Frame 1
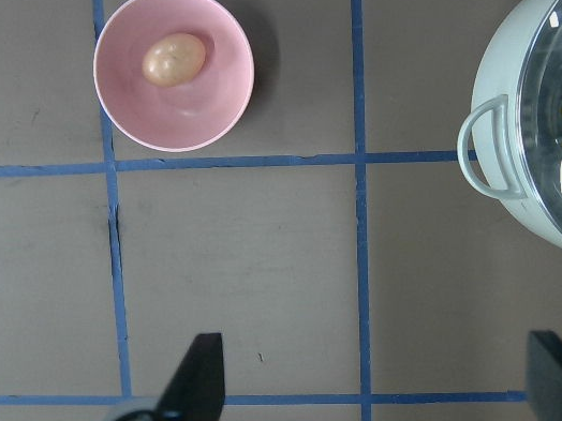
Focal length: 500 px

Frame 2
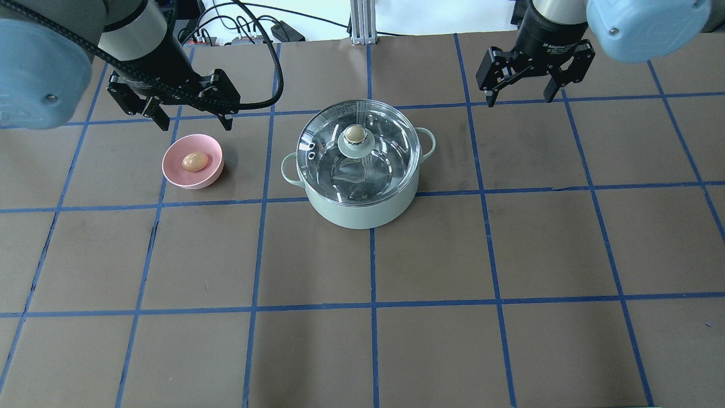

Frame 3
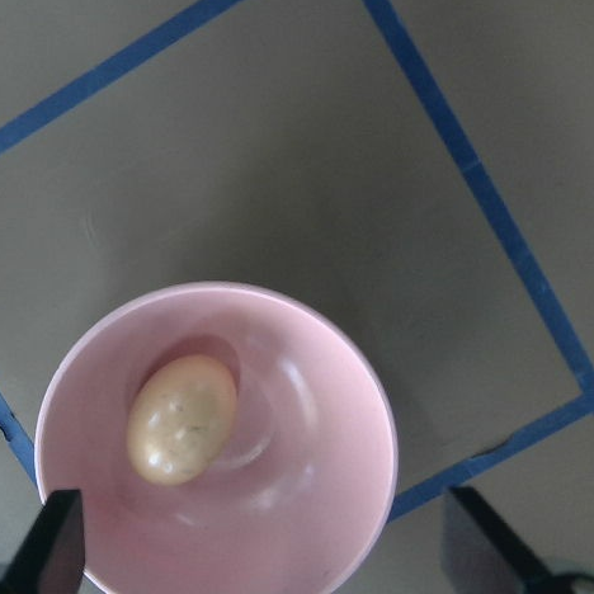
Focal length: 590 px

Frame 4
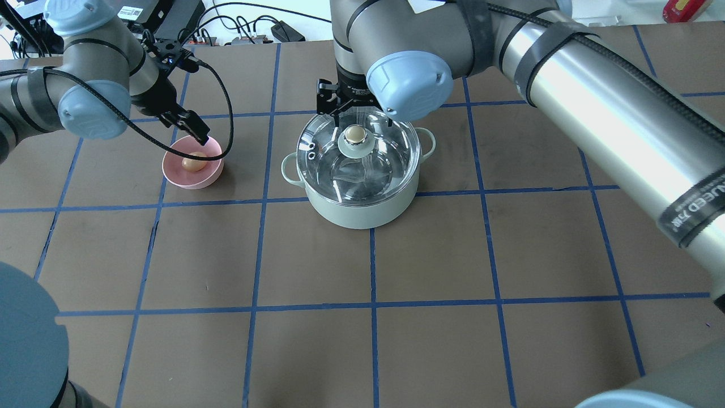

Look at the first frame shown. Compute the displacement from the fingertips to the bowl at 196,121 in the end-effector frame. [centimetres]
13.8 left, 6.6 up, 30.3 forward

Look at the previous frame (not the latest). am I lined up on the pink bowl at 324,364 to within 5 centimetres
yes

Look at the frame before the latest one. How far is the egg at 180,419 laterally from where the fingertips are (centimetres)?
2.6 left

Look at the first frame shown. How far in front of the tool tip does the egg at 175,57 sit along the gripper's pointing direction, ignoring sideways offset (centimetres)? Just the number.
29.2

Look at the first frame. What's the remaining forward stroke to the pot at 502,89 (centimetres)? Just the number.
19.7

